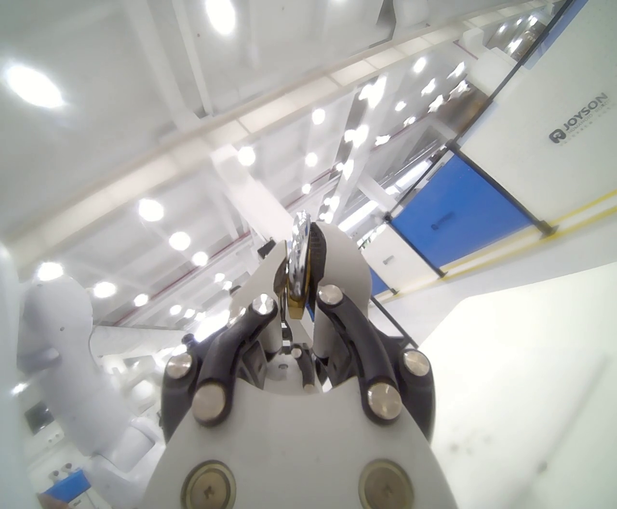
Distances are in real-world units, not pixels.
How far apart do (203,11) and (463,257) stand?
4.193 meters

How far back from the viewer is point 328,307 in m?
0.090

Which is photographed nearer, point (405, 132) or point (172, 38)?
point (172, 38)

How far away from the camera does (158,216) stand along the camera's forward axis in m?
3.622

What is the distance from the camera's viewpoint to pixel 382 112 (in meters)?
4.824

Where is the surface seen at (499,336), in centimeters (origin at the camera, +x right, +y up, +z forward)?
(36.4, -16.8, 40.9)

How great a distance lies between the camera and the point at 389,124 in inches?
220.61

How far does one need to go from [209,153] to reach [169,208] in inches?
54.27

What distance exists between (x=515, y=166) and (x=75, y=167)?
15.151ft

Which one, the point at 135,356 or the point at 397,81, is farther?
the point at 135,356

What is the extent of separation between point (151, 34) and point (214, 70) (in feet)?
2.710

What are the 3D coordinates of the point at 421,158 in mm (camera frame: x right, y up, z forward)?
(3356, 2477, 6440)

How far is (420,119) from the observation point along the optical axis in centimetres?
598.8

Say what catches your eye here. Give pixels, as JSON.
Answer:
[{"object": "lock", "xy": [298, 270]}]

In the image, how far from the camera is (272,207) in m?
3.276

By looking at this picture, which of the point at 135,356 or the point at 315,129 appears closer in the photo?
the point at 315,129

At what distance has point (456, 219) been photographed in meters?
2.593

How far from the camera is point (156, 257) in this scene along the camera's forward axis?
4445 millimetres
